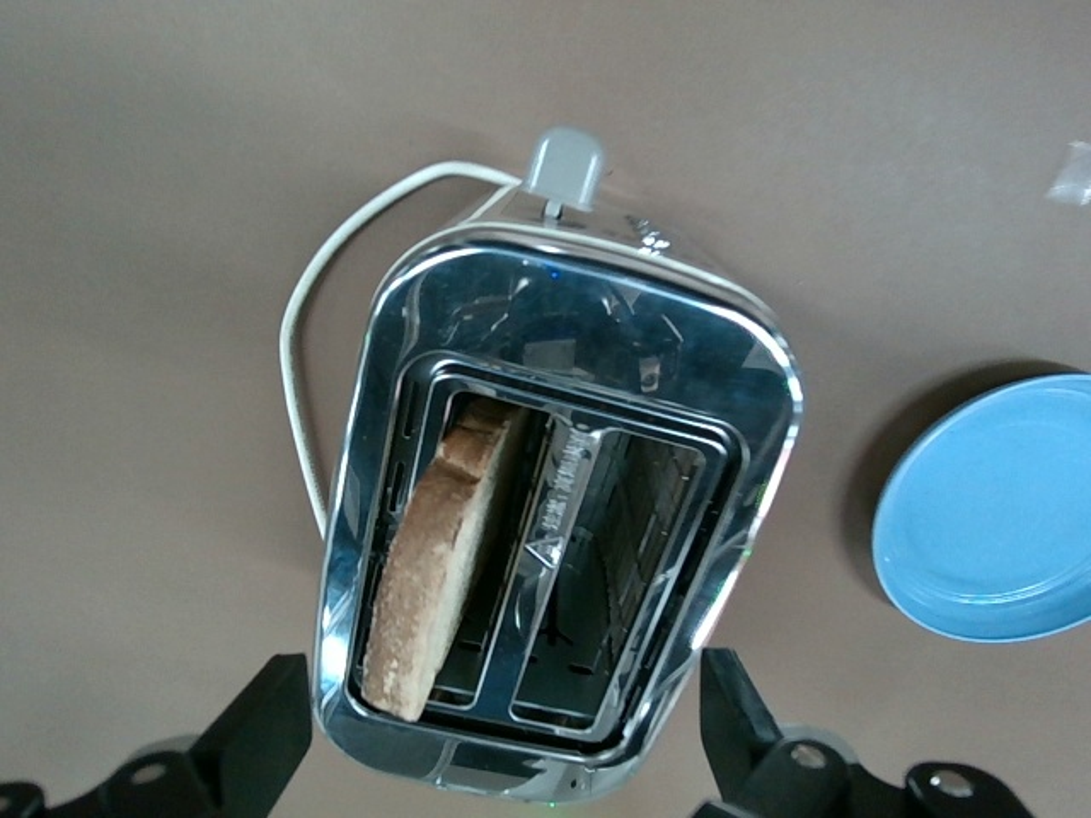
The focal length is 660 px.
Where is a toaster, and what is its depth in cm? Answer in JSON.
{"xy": [554, 305], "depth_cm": 20.5}
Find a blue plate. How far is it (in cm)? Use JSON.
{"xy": [982, 520], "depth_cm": 44.0}
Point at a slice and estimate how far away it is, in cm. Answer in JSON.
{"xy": [430, 571], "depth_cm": 19.7}
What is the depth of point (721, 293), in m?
0.21
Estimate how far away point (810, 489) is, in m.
0.44
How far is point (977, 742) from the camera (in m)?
0.53
